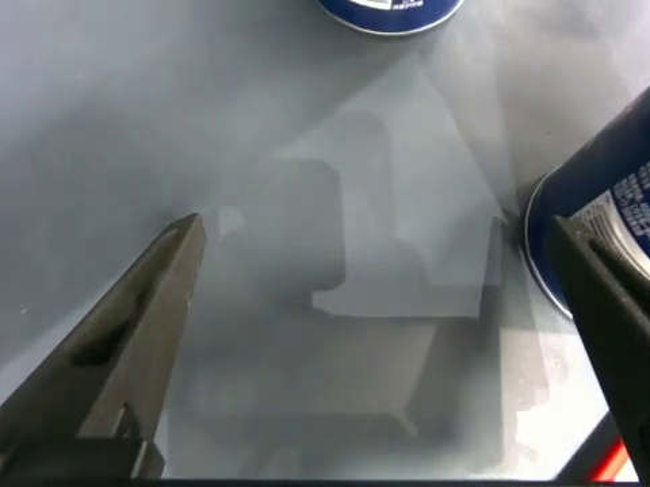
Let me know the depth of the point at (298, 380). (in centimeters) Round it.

13 centimeters

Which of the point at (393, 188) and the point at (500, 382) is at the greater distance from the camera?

the point at (393, 188)

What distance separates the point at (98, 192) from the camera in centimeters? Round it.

16 centimeters

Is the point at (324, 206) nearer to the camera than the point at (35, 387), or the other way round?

the point at (35, 387)

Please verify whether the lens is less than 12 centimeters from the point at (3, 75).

no

